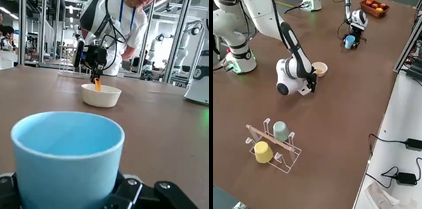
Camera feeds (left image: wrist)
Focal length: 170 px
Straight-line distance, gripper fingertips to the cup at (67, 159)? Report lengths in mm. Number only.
87
